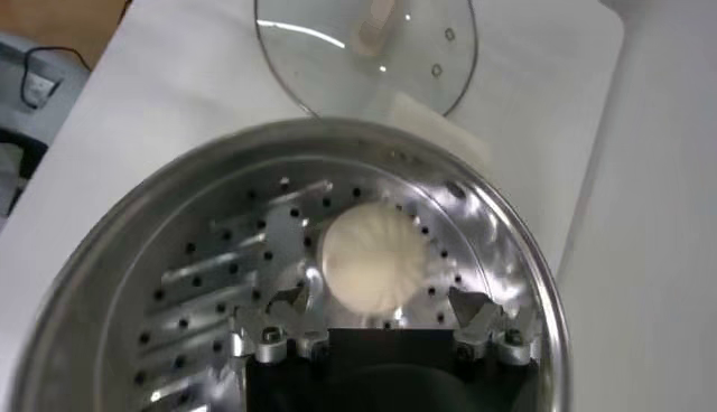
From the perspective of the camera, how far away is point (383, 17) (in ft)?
1.28

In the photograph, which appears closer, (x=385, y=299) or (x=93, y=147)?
(x=385, y=299)

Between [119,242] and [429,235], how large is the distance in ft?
0.67

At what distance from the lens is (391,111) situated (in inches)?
9.72

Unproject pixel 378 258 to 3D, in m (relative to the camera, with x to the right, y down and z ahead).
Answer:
(0.010, 0.032, 0.235)

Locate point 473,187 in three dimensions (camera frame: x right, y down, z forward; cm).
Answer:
(6.8, -1.2, 22.5)

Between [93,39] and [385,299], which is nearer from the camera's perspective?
[385,299]

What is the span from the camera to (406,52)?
45.7 cm

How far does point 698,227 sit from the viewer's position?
16.09 inches

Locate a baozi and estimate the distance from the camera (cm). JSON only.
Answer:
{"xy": [372, 260], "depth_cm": 23.5}

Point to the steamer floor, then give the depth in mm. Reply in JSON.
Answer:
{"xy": [212, 291], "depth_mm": 247}

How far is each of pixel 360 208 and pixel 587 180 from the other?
0.41 meters

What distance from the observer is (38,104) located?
0.81 m

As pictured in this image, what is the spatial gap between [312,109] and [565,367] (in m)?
0.34

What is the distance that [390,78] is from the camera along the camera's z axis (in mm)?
449

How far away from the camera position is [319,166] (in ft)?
0.89

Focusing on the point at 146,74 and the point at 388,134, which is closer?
the point at 388,134

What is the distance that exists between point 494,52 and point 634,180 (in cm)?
24.1

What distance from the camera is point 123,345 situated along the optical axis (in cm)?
22.6
